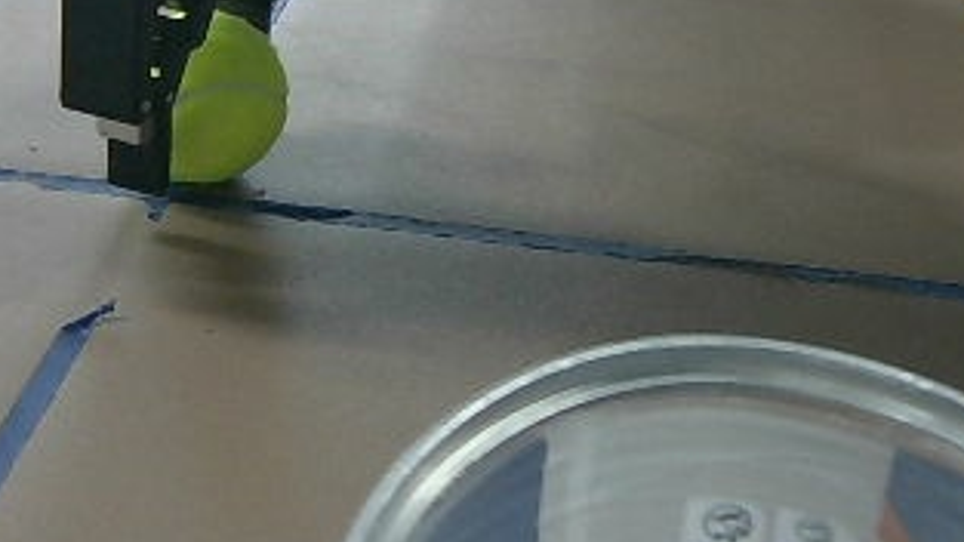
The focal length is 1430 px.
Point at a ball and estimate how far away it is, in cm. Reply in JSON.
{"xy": [232, 97], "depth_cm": 54.3}
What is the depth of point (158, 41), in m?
0.490
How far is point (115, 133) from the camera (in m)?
0.514
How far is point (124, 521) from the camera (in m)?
0.405
